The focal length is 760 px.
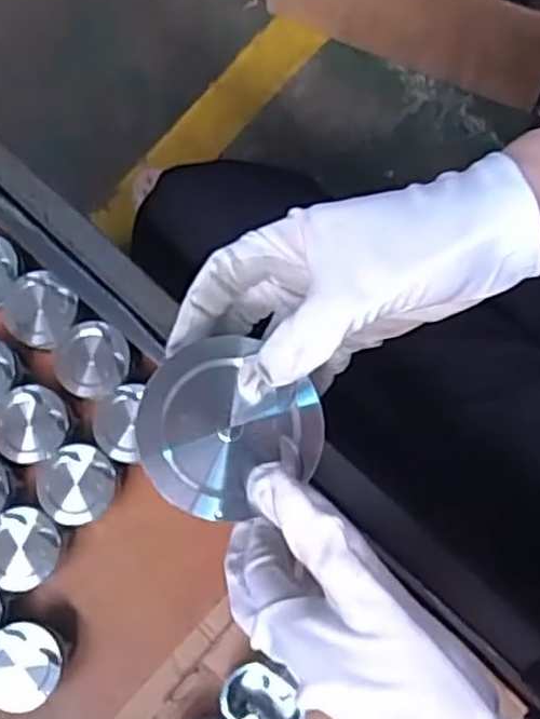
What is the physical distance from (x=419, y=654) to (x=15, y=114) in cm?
120.5

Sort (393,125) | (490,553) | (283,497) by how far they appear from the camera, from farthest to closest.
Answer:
1. (393,125)
2. (490,553)
3. (283,497)

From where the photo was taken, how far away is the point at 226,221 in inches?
20.16

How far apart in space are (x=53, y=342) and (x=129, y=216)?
18.54 inches

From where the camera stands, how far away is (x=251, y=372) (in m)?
0.308

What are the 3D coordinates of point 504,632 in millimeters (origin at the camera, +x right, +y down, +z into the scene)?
(117, 136, 366)

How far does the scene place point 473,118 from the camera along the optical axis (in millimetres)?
1213

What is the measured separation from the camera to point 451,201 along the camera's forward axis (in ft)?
0.998

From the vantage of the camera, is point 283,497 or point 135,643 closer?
point 283,497

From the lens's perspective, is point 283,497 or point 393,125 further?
point 393,125

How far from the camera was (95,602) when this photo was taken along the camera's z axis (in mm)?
745

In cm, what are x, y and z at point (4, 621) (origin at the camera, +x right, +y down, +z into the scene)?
(-24.6, 24.6, 70.9)

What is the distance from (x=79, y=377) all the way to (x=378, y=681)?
1.825 feet

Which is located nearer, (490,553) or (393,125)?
(490,553)

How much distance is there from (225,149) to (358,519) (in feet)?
3.022

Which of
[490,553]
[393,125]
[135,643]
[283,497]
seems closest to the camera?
[283,497]

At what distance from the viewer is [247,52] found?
1254 mm

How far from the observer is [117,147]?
129.7cm

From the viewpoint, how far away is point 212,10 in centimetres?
126.9

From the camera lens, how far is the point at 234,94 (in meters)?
1.254

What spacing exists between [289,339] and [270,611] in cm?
11.0

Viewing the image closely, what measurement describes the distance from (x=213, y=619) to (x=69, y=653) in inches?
5.55

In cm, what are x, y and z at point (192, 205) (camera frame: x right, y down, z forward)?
(-5.2, -10.6, 53.8)
